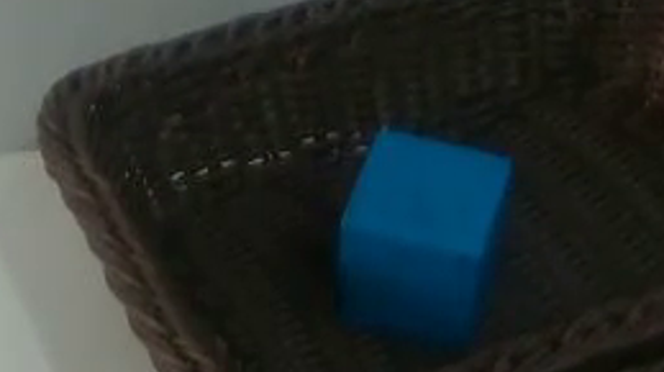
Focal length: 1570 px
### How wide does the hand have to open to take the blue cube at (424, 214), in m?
0.053

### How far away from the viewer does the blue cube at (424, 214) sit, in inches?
20.9

